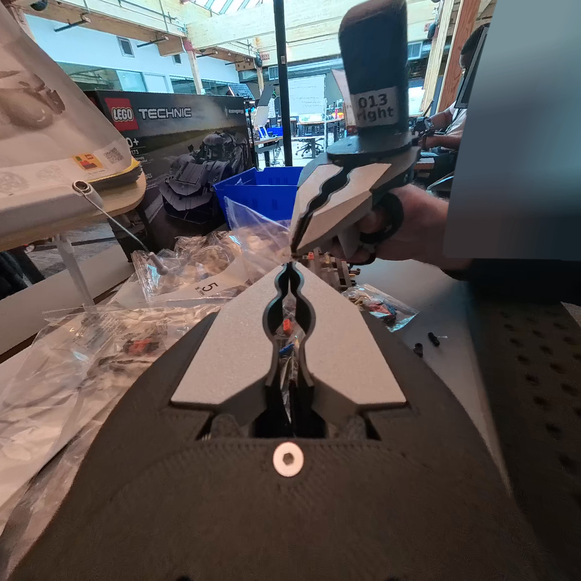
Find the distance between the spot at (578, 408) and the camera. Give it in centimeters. 18.2 centimeters
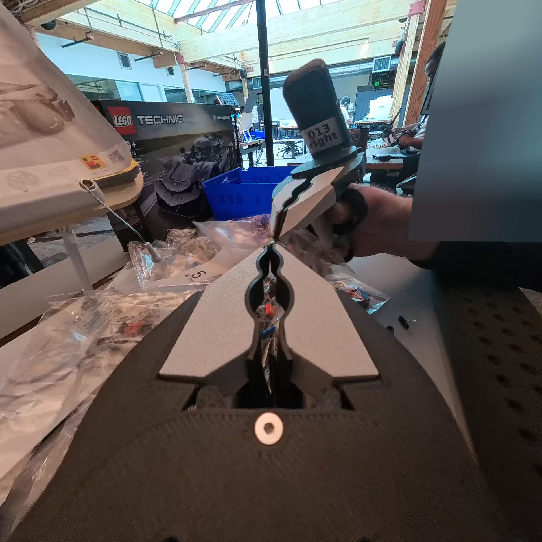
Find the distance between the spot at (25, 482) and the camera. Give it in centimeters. 16.8 centimeters
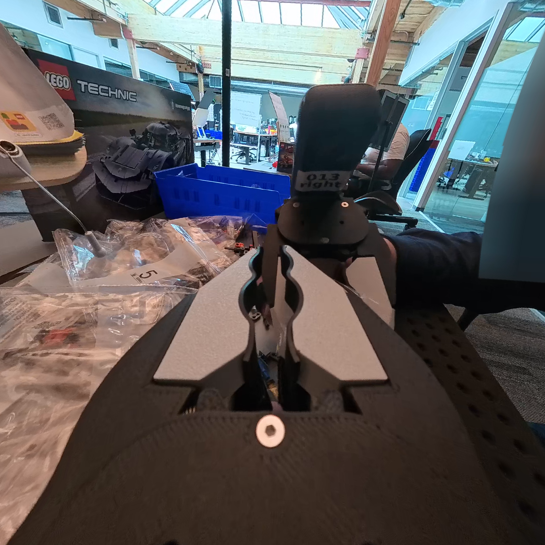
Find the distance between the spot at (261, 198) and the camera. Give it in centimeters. 48.1 centimeters
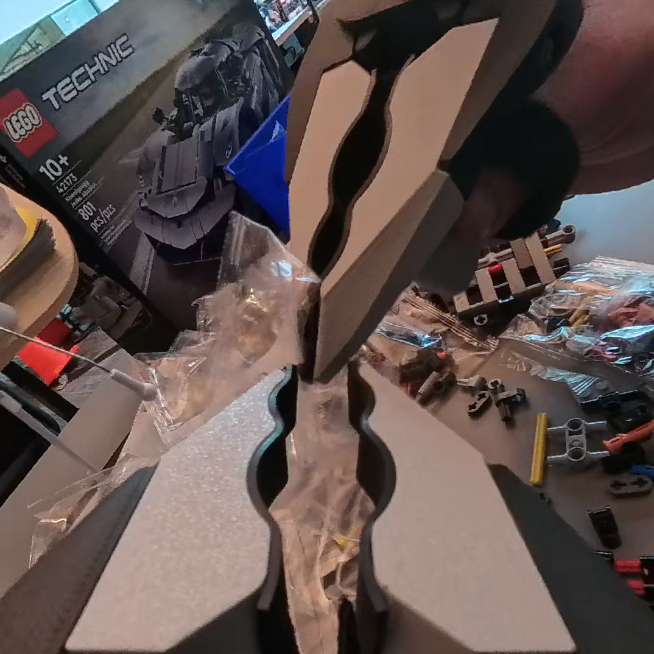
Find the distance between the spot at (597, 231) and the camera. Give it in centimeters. 32.1 centimeters
